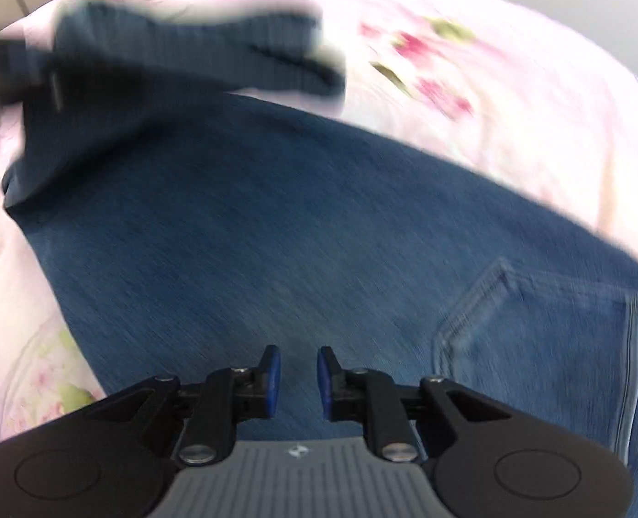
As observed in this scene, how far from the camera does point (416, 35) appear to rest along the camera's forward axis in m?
0.357

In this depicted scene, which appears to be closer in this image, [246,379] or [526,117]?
[246,379]

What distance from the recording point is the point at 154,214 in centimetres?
24.4

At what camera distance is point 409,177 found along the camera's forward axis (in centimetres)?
25.6

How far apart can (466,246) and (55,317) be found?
0.332 m

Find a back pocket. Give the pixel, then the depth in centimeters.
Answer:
(542, 331), 19.3 centimeters

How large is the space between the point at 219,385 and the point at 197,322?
5.52 inches

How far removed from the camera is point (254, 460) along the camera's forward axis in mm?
54

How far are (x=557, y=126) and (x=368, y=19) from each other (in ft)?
0.910

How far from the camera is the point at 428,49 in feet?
1.122

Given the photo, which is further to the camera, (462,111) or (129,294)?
(462,111)

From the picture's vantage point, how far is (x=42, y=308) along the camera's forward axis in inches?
8.95

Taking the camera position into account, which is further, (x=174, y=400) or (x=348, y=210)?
(x=348, y=210)

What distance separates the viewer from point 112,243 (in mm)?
237

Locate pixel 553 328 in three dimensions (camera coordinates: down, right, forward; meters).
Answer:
(0.046, 0.162, 0.192)

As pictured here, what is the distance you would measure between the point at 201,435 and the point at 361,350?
15.4cm

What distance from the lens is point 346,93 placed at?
0.990ft

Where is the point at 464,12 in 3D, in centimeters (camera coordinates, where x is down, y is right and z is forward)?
(-38.6, 22.9, 39.5)
